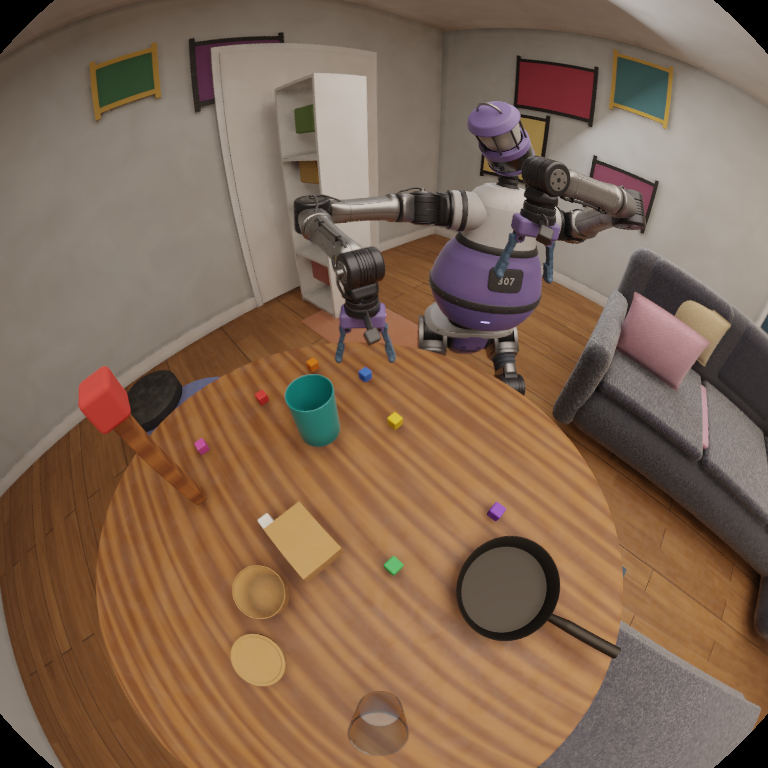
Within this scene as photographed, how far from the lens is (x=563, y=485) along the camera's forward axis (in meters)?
0.518

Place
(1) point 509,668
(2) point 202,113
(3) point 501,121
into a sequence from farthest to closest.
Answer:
1. (2) point 202,113
2. (3) point 501,121
3. (1) point 509,668

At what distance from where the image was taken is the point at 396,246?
10.240ft

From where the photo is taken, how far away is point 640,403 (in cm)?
103.2

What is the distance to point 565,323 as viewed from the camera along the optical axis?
7.122 feet

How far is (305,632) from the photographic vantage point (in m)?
0.353

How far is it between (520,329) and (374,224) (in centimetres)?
170.4

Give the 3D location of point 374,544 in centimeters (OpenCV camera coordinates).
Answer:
(-1.6, 26.8, 46.2)

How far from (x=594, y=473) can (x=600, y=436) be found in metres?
0.231

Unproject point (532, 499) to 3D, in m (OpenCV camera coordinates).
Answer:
(0.282, 0.220, 0.505)

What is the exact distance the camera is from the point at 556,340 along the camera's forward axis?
2013 mm

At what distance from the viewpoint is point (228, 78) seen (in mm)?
1027

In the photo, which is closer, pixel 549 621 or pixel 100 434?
pixel 549 621

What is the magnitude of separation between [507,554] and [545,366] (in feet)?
5.512

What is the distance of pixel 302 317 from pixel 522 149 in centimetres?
189.0

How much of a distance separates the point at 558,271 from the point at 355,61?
2717mm

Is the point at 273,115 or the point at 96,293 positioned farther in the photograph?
the point at 273,115

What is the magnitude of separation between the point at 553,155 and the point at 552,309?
1.494m

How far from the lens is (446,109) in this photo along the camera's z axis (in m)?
2.287

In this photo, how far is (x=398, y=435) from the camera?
2.013 feet

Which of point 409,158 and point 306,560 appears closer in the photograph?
point 306,560

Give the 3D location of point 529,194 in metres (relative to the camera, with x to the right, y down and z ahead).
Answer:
(0.258, -0.336, 0.426)

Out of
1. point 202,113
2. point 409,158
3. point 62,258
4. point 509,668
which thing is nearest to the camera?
point 509,668
